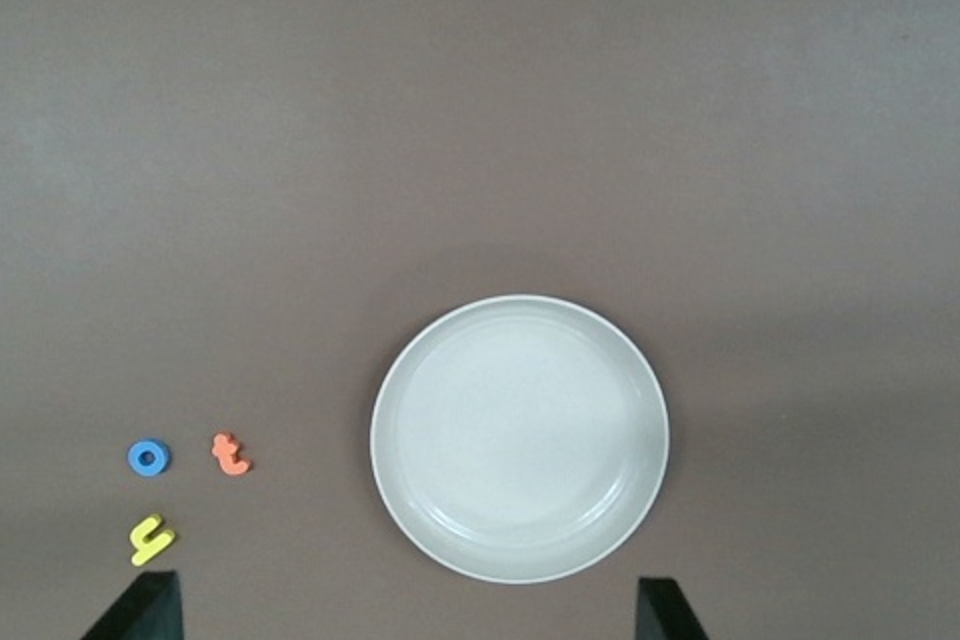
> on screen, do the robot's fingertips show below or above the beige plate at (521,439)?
below
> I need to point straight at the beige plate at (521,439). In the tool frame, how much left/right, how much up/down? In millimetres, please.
right: 51 millimeters and down: 69 millimeters
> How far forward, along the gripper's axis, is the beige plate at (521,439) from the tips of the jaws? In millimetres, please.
363 millimeters
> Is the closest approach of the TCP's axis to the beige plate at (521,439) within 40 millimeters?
no
